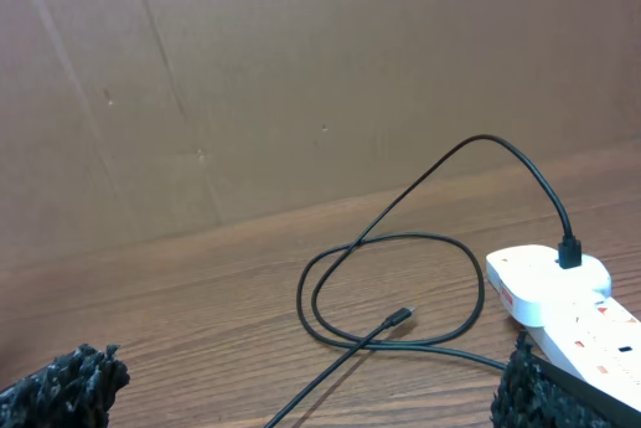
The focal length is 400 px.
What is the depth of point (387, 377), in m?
0.31
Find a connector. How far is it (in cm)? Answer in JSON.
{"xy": [570, 243], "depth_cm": 28.1}
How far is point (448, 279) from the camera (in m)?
0.40
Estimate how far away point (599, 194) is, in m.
0.47
